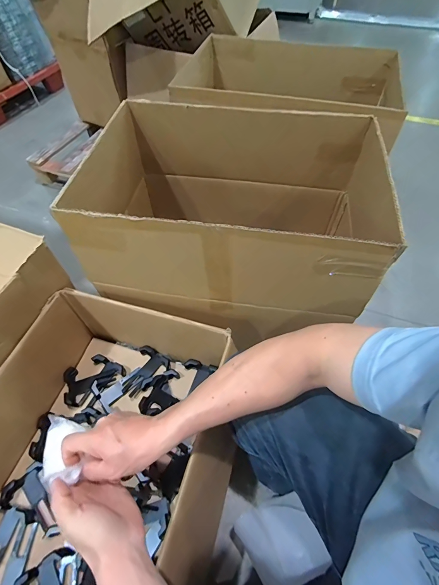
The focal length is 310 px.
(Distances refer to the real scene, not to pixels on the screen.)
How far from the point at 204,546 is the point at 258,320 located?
0.397 metres

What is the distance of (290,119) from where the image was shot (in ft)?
2.224

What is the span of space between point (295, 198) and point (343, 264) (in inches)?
16.71

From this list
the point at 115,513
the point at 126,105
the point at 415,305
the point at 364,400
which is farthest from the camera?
the point at 415,305

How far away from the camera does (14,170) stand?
1.740m

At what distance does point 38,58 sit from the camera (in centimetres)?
179.2

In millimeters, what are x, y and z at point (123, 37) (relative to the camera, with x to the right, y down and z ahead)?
(-357, -948, 1140)

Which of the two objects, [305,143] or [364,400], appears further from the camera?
[305,143]

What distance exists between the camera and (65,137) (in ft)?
4.842

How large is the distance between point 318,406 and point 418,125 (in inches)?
71.61

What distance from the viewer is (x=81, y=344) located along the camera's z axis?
2.579ft

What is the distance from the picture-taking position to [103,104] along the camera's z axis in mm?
1344

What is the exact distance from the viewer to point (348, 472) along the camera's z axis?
0.412 m

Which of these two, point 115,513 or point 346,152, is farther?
point 346,152

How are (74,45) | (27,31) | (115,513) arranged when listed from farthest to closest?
(27,31), (74,45), (115,513)

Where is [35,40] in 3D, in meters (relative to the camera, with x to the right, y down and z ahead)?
(-1.048, -1.436, 1.748)

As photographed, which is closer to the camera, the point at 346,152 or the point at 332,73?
the point at 346,152

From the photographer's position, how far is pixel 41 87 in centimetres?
190.8

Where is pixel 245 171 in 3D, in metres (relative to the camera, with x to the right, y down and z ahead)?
(0.072, -0.334, 0.851)

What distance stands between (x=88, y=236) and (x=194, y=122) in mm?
404

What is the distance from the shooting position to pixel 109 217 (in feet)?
1.619

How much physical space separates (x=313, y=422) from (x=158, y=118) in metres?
0.723

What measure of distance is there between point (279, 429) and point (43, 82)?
2.384 m
